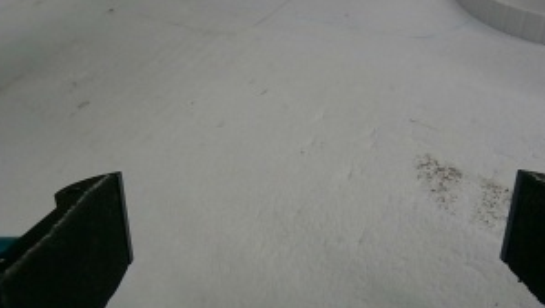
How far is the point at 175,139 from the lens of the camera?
21.7cm

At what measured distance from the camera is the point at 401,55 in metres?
0.225

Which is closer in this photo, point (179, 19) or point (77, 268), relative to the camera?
point (77, 268)

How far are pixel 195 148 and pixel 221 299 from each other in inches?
3.44

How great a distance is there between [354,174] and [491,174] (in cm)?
5.4

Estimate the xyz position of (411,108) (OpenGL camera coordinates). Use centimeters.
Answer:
(6.8, 2.2, -19.5)

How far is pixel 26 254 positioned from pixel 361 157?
0.143 metres

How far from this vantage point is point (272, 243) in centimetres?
15.8

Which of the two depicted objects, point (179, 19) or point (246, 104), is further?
point (179, 19)

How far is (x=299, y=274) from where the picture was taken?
0.147m

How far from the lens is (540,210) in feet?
0.256

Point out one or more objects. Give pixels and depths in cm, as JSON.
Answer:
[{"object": "white mat", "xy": [268, 117], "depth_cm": 21.3}]

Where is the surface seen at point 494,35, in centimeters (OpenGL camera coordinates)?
(12.2, 6.5, -21.9)

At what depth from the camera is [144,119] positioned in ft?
0.777

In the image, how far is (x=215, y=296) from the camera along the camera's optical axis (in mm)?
148

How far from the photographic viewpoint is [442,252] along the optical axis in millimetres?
140

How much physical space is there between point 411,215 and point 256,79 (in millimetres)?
127
